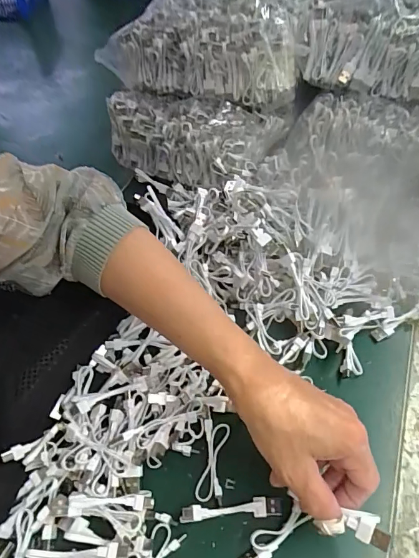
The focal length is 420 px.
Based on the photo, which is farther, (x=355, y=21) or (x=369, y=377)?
(x=355, y=21)

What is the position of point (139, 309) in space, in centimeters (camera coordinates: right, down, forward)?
(-5.4, 2.4, 32.7)

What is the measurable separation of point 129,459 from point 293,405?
14.6 cm

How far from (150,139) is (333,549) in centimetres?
47.0

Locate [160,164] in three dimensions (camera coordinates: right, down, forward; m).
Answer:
(-0.063, -0.150, 0.556)

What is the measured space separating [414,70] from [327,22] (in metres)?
0.12

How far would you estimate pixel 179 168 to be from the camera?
1.789 feet

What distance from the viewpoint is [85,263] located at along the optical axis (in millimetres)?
333

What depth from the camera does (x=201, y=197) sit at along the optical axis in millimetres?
451

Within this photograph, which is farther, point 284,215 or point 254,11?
point 254,11

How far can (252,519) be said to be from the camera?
321 millimetres

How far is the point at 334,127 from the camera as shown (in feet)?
1.74

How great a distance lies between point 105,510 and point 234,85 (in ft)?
1.53

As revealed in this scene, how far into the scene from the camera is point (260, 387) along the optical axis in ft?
0.87

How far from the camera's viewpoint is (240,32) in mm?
478

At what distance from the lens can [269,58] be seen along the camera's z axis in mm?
474

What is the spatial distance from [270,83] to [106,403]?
1.285 feet

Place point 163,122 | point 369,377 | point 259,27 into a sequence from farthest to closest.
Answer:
point 163,122 > point 259,27 > point 369,377

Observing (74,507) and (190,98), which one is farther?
(190,98)

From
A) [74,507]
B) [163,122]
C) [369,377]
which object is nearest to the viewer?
[74,507]

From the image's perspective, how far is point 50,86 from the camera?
2.10m

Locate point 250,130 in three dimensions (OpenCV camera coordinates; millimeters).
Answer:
(52, -182, 515)

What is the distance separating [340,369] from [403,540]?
0.15 metres
